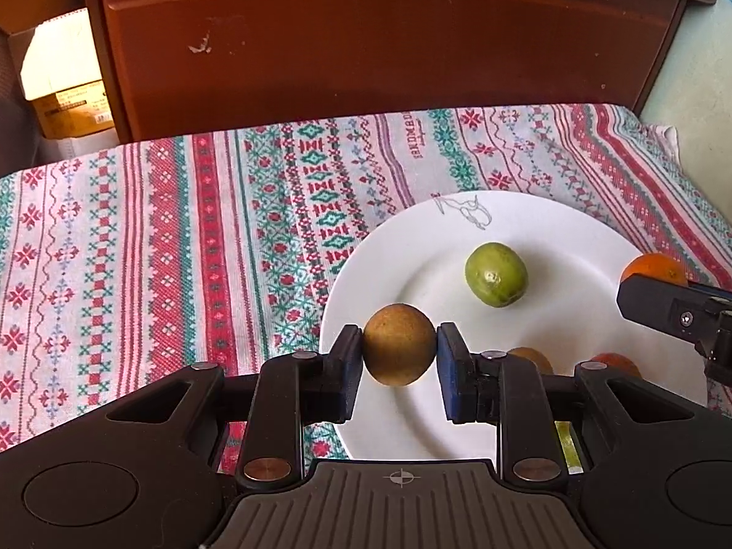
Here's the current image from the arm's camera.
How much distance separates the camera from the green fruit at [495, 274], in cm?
I'd say 22 centimeters.
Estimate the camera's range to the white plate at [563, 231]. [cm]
27 centimeters from the camera.
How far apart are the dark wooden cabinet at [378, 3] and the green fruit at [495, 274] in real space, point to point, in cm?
About 18 centimeters.
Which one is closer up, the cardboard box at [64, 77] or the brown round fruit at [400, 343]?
The brown round fruit.
